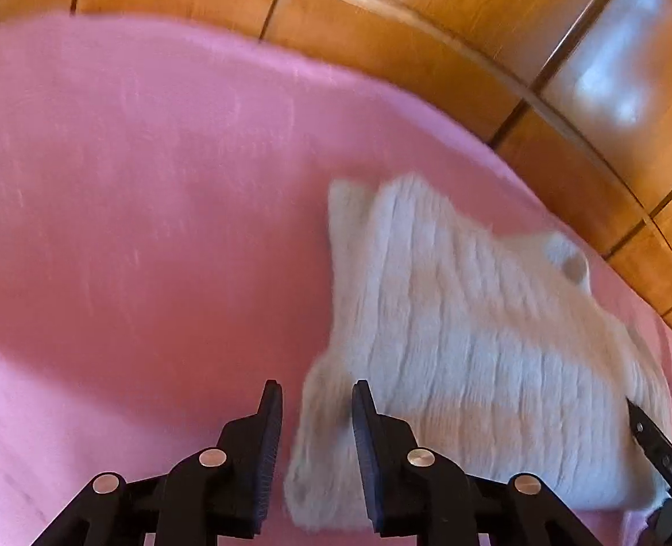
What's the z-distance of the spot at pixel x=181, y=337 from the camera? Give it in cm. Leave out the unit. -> 14
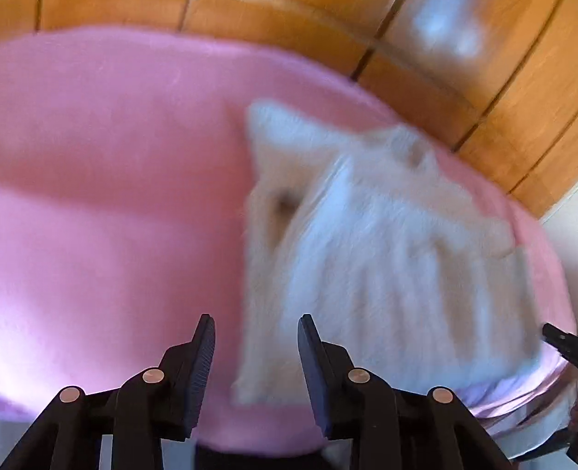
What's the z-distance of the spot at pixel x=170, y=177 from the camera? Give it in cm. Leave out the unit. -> 20
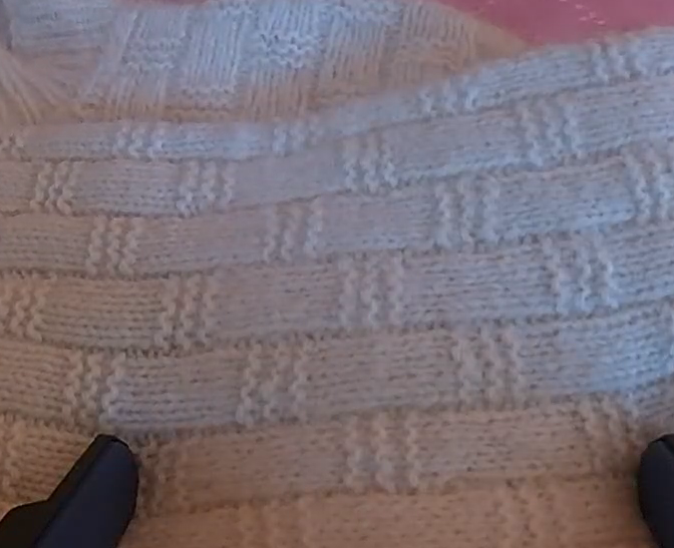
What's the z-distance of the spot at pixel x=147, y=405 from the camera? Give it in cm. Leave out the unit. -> 11
